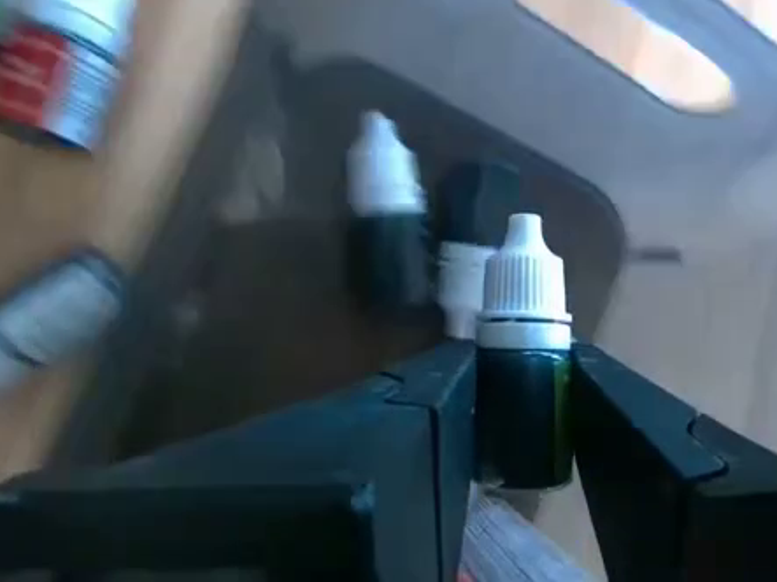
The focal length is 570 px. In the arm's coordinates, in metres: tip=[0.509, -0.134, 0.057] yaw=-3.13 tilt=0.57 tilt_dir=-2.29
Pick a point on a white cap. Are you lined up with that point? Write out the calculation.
White cap: at (525, 284)
Where the gripper would land: (434, 341)
Offset right in the image: about -0.006 m, after correcting for the viewing angle (in raw pixels, the point is right of the landing spot)
Offset up in the image: about 0.015 m
Image right, in the arm's axes = (cos(yaw), sin(yaw)) = (cos(-3.13), sin(-3.13)) = (-1.000, -0.012)
Image up, in the arm's axes = (-sin(yaw), cos(yaw)) = (0.012, -1.000)
Move = offset right * image right + offset up * image up = -0.006 * (-1.000, -0.012) + 0.015 * (0.012, -1.000) = (0.006, -0.015) m
Target = tip + move = (0.509, -0.134) + (0.006, -0.015) = (0.515, -0.149) m
Distance to move = sqrt(0.006^2 + (-0.015)^2) = 0.016 m
Lined up (within 0.02 m)? 0.016 < 0.02, so yes
